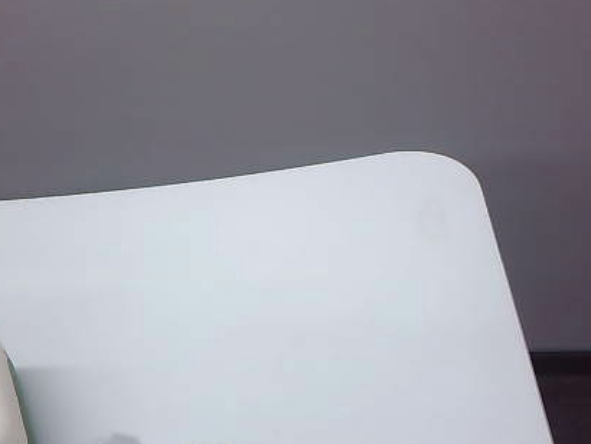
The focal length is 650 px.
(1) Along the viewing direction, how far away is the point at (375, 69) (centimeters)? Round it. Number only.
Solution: 75
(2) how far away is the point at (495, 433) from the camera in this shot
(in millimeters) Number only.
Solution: 311
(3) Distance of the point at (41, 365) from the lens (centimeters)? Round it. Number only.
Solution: 37
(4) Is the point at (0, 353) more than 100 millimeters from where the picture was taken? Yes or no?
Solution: Yes
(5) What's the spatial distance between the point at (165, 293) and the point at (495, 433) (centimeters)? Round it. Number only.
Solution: 20
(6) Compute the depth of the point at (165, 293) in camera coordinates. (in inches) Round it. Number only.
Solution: 16
